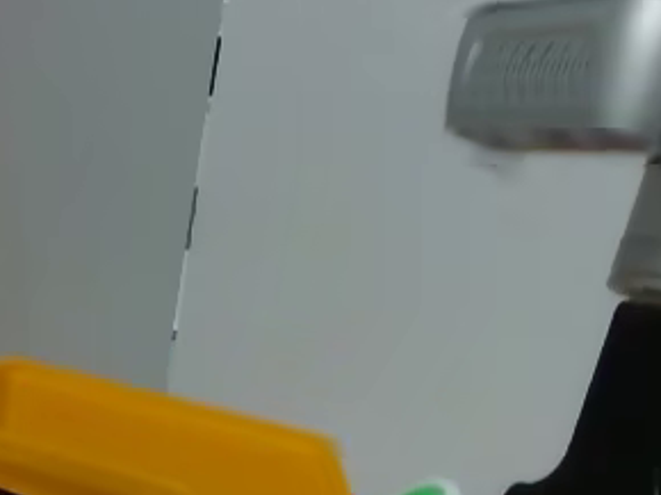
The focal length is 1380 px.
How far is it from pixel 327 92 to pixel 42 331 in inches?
10.15

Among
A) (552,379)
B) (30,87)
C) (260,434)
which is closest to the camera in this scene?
(260,434)

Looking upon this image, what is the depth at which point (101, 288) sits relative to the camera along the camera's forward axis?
2.809 feet

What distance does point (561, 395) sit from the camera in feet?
2.941

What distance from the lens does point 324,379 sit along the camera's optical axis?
935 millimetres

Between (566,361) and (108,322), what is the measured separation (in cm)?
29.0

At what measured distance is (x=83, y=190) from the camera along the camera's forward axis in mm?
818

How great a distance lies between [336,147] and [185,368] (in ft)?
0.609

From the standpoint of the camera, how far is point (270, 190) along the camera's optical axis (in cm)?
93.8

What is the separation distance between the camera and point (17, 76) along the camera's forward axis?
738 millimetres

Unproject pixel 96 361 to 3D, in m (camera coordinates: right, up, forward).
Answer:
(-0.147, -0.072, 0.866)

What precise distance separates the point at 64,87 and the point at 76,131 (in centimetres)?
2.9

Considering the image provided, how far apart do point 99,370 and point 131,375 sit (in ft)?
0.138

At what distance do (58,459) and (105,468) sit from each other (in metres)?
0.023

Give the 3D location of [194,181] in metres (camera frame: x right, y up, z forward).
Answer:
(-0.092, 0.045, 0.944)

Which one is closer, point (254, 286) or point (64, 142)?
point (64, 142)

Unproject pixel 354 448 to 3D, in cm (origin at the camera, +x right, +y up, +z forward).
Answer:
(1.6, -13.5, 93.3)

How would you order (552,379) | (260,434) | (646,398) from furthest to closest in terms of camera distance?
(552,379) > (260,434) > (646,398)

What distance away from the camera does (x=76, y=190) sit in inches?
31.87

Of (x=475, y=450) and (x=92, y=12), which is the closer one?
(x=92, y=12)

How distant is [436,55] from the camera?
908 millimetres

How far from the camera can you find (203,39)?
3.027 ft

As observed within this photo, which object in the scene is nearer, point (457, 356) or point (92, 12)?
point (92, 12)
